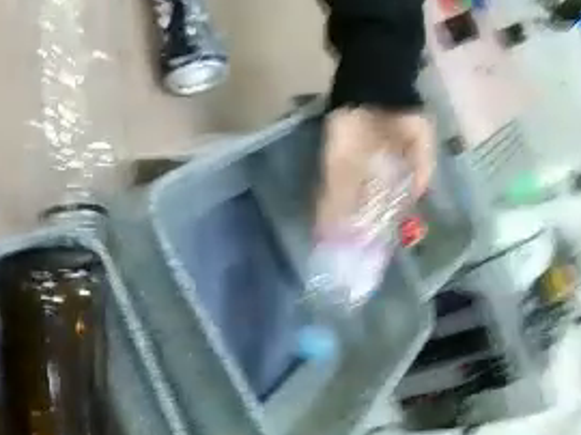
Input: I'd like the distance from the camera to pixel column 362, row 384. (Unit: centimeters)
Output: Roughly 63.0cm from the viewpoint.
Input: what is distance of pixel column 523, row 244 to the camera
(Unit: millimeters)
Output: 2155mm or so.
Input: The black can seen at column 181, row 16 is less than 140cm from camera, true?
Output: yes
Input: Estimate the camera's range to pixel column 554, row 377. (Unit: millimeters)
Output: The depth is 2229mm.
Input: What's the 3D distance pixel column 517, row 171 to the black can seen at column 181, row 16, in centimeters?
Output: approx 215.7cm
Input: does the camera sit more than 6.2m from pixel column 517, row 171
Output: no
